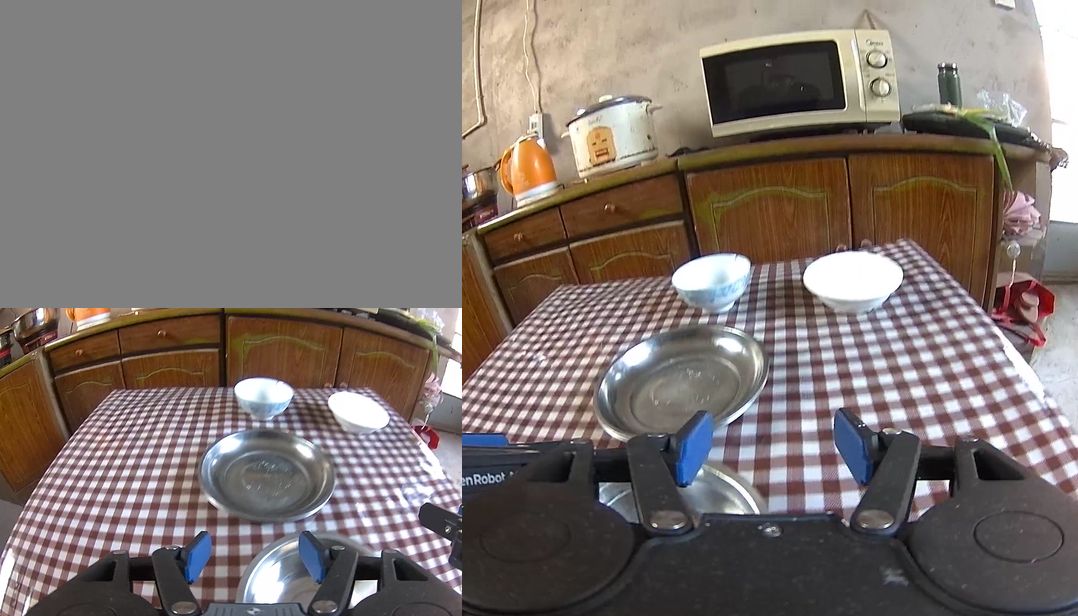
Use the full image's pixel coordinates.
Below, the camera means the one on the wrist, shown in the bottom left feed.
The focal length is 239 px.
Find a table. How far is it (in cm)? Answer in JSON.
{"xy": [112, 471], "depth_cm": 39.4}
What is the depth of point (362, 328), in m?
0.613
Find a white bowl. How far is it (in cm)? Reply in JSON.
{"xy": [358, 416], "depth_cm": 54.4}
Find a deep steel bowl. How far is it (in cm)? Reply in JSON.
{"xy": [282, 580], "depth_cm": 25.8}
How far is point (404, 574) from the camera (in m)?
0.081
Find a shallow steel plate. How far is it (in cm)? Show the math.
Location: (266, 481)
Edges: (199, 476), (335, 476)
Size in the image = 335 − 199 = 136 px
True size ≈ 21.0 cm
Depth = focal length × true size / size in the image = 239 × 21.0 / 136 = 36.9 cm
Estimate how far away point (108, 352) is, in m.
0.663
